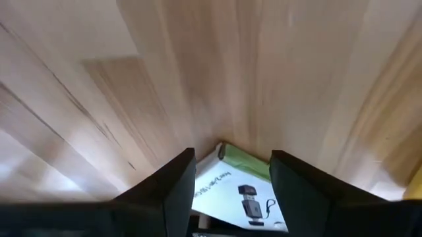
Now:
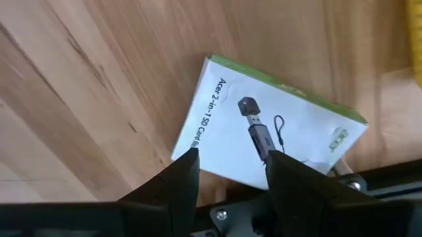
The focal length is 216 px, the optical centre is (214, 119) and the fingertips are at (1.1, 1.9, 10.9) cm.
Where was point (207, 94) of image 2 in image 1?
[212, 176]
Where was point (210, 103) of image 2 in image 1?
[211, 181]
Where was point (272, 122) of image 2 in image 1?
[265, 201]
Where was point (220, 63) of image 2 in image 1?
[229, 164]
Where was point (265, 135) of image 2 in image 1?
[255, 206]
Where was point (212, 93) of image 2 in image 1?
[216, 176]
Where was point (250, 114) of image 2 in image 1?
[247, 194]
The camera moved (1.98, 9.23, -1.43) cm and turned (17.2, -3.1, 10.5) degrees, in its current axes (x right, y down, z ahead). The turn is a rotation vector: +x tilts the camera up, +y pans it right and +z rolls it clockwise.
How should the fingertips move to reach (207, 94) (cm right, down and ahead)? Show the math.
Match in image 1: (212, 176)
Lens distortion: small
Corrected for the turn = (212, 176) rotated by (-17.2, 3.1, -10.5) degrees = (243, 252)
Shift in y = 252 - 94 = 158 px
Pixels from centre = 252 - 119 = 133 px
Depth = (focal length × move down - pixels from centre × move ahead) / shift = (216 × 9.23 - 133 × (-1.43)) / 158 = (1993.68 - (-190.19)) / 158 = 2183.87 / 158 = 13.8 cm
Right of the camera = (x - centre x) × depth / focal length = (207 - 214) × 13.8 / 216 = -0.4 cm
Down from the camera = (y - centre y) × depth / focal length = (94 - 119) × 13.8 / 216 = -1.6 cm
Offset = (right, down, depth) - fingertips = (-0.4, -1.6, 13.8) - (1.1, 1.9, 10.9) = (-1.5, -3.5, 2.9) cm
Would closing now pinch that exact spot? no
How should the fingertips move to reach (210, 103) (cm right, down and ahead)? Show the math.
Match in image 1: (211, 181)
Lens distortion: small
Corrected for the turn = (211, 181) rotated by (-17.2, 3.1, -10.5) degrees = (243, 259)
Shift in y = 259 - 103 = 156 px
Pixels from centre = 259 - 119 = 140 px
Depth = (focal length × move down - pixels from centre × move ahead) / shift = (216 × 9.23 - 140 × (-1.43)) / 156 = (1993.68 - (-200.2)) / 156 = 2193.88 / 156 = 14.1 cm
Right of the camera = (x - centre x) × depth / focal length = (210 - 214) × 14.1 / 216 = -0.3 cm
Down from the camera = (y - centre y) × depth / focal length = (103 - 119) × 14.1 / 216 = -1.0 cm
Offset = (right, down, depth) - fingertips = (-0.3, -1.0, 14.1) - (1.1, 1.9, 10.9) = (-1.4, -2.9, 3.2) cm
Would closing now pinch that exact spot? no
